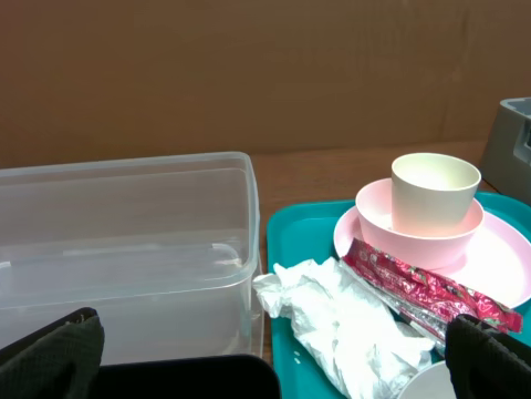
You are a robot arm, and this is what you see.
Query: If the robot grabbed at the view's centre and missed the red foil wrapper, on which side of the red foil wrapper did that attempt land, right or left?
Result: left
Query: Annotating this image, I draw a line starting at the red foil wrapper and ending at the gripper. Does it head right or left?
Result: left
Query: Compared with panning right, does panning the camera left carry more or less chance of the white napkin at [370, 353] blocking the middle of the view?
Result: less
